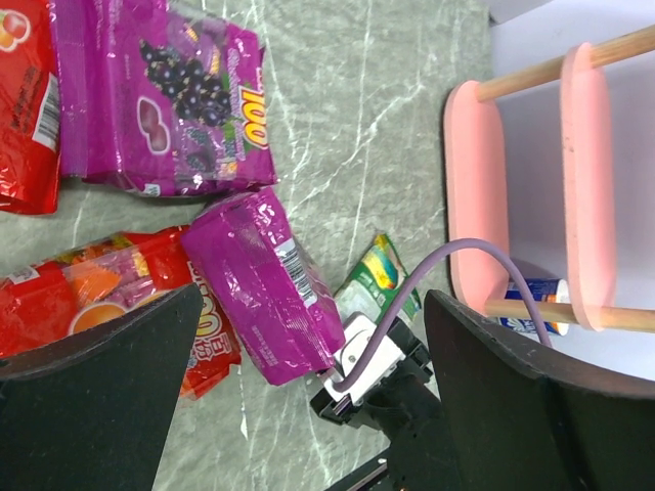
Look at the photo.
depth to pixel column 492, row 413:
8.7 centimetres.
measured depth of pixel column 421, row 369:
36.8 centimetres.
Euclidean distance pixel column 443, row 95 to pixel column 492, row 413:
65.0 centimetres.
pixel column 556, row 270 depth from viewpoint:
75.7 centimetres.
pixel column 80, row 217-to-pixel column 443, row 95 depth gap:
34.4 centimetres.
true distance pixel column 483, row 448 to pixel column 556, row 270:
77.7 centimetres.
